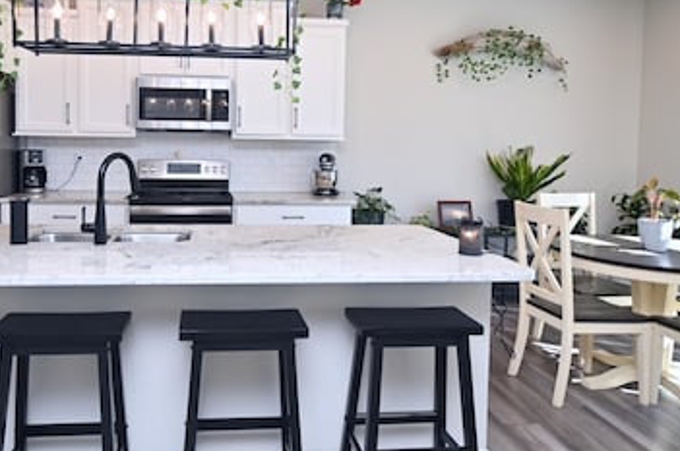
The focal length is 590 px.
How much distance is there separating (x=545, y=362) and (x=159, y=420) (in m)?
2.59

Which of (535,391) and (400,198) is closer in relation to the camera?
(535,391)

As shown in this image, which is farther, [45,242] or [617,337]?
[617,337]

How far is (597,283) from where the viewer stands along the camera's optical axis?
403cm

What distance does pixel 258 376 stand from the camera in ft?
7.64

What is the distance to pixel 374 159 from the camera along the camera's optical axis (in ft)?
16.8

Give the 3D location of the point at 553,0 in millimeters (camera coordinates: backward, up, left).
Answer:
(-5315, 1994, -1843)

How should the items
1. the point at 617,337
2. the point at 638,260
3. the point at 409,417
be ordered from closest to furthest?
the point at 409,417 < the point at 638,260 < the point at 617,337

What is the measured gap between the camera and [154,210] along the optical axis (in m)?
4.10

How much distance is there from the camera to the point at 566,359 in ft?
10.7

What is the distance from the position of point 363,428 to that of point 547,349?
85.0 inches

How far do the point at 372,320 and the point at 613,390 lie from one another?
2.10m

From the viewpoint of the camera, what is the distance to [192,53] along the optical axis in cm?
237

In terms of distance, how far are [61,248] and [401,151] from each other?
3.46 m

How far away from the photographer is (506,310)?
5.12m

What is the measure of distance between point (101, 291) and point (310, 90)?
281cm

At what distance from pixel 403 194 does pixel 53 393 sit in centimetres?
358

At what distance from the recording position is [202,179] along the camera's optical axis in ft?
15.0

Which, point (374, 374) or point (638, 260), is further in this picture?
point (638, 260)

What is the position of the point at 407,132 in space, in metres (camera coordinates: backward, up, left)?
(-5.17, 0.82, -0.56)

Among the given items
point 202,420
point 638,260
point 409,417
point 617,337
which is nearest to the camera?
point 202,420

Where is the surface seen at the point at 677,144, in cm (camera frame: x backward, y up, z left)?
(-527, 70, -275)

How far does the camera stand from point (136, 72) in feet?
13.9
